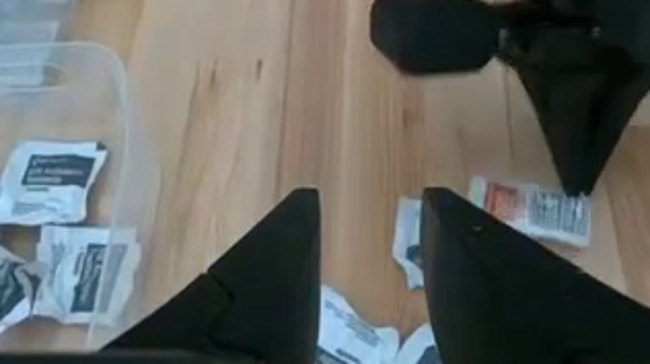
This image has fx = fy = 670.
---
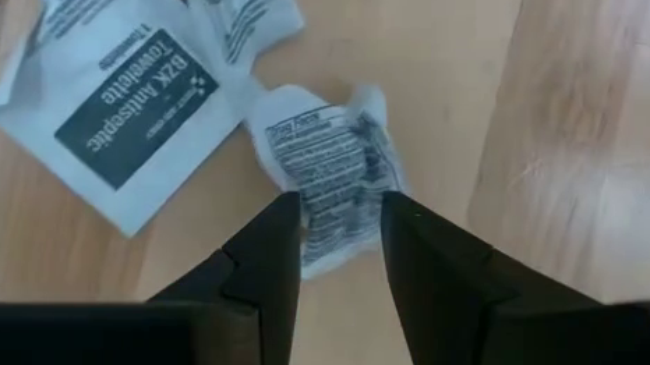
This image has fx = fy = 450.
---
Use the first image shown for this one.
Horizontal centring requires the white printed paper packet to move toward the right.
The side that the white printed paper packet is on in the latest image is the left.
